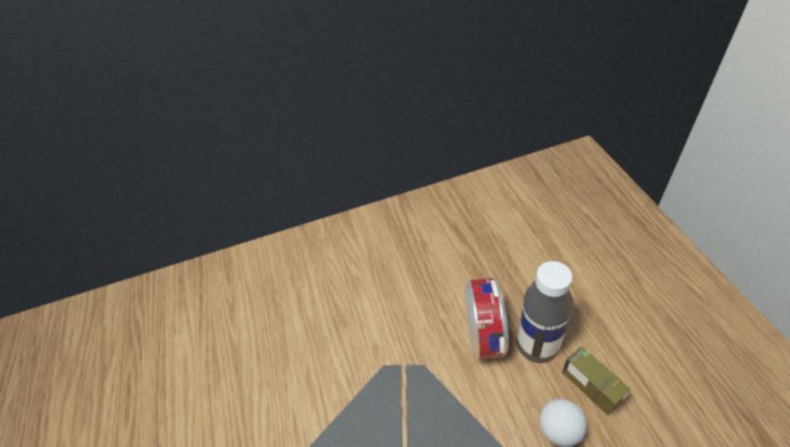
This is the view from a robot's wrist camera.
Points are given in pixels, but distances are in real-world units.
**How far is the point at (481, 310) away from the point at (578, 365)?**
~114 mm

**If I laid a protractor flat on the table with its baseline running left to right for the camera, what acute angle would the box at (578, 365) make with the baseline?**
~53 deg

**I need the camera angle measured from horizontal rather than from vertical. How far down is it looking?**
~49 deg

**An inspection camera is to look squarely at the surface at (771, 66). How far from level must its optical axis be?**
~0 deg

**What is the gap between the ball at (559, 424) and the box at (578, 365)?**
~25 mm

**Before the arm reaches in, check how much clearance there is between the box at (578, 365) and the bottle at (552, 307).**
~15 mm

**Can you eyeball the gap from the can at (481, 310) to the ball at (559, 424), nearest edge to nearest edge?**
~61 mm

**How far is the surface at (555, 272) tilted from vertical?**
~90 deg

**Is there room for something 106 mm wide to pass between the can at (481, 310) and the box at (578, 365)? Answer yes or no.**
no

